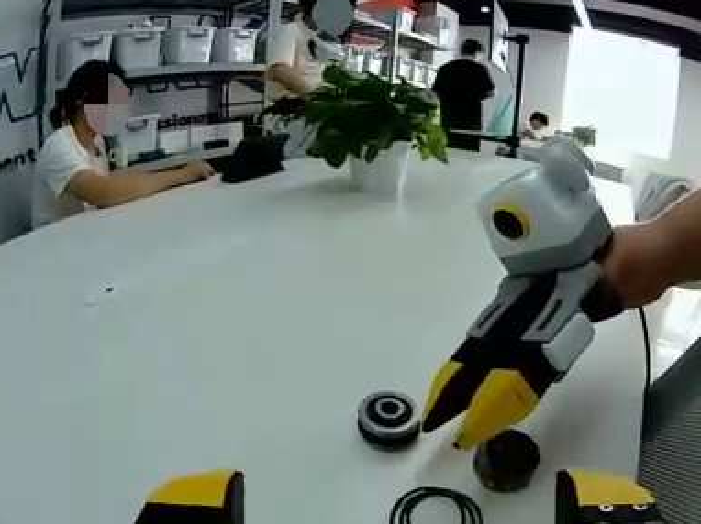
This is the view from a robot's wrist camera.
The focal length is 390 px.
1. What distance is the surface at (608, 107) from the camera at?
3.931m
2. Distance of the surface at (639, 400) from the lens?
0.254m
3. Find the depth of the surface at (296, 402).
0.281m
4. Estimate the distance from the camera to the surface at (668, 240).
0.210m
